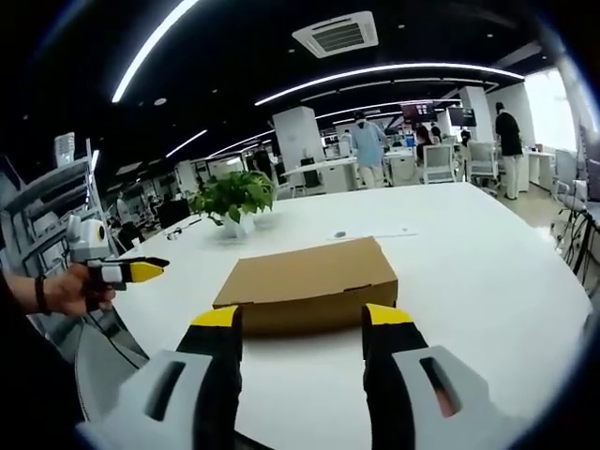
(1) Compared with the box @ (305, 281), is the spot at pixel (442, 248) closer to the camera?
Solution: No
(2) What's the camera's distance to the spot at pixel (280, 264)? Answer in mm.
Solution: 368mm
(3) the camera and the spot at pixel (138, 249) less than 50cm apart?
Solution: No
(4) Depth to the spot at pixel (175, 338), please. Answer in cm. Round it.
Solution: 32cm
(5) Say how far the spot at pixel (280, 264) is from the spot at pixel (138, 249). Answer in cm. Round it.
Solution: 144cm
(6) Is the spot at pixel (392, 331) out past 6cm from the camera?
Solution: Yes
